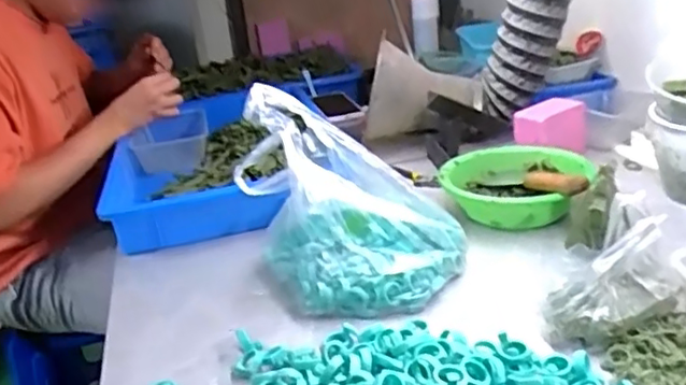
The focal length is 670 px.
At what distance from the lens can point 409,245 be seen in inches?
31.66

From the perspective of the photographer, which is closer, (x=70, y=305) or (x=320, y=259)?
(x=320, y=259)

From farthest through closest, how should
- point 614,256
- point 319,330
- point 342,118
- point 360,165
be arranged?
1. point 342,118
2. point 360,165
3. point 319,330
4. point 614,256

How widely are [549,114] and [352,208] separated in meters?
0.429

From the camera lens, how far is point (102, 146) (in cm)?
125.2

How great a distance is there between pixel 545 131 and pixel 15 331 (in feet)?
3.655

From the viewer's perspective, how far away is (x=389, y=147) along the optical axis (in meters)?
1.278

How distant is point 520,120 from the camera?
3.488 ft

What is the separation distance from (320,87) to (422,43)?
0.954 ft

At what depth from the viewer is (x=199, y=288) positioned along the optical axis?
86.0 centimetres

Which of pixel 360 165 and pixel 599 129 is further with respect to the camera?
pixel 599 129

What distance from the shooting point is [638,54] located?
1.250 meters

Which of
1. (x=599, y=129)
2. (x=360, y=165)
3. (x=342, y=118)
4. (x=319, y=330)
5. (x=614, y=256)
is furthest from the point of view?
(x=342, y=118)

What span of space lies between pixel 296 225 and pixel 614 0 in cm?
75.3

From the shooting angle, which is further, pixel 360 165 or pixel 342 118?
pixel 342 118

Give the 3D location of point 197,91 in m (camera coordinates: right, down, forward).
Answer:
(-0.352, -0.243, 1.623)

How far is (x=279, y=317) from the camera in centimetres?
77.1

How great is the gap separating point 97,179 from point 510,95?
0.778 meters

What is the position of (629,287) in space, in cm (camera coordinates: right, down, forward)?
(27.9, 9.3, 65.4)

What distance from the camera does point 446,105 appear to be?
3.521ft

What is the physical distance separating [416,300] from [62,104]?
100.0 cm

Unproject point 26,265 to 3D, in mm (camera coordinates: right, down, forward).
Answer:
(-588, 135, 1248)

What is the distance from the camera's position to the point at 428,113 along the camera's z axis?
1188 millimetres
